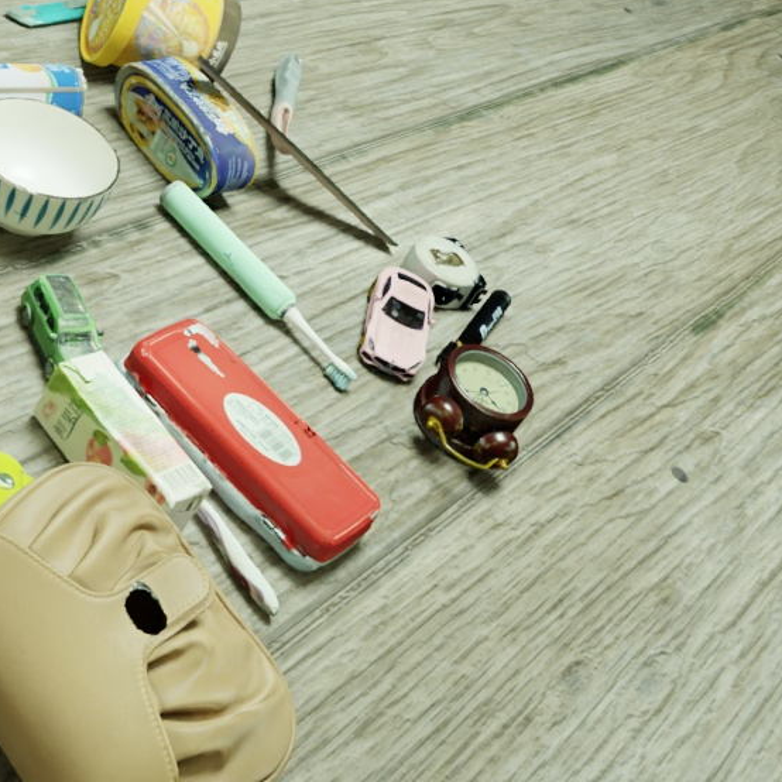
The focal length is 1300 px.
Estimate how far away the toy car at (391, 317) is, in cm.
106.1
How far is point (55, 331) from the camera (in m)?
0.872
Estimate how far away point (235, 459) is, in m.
0.861
